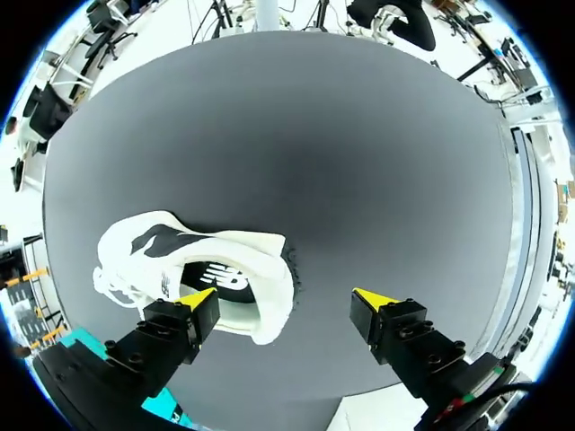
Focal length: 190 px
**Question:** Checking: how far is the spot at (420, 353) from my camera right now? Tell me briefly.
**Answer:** Roughly 3.7 centimetres from the viewpoint.

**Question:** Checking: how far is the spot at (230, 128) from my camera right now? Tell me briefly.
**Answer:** Roughly 21.3 centimetres from the viewpoint.

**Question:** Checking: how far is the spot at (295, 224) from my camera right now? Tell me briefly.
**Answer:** Roughly 22.1 centimetres from the viewpoint.

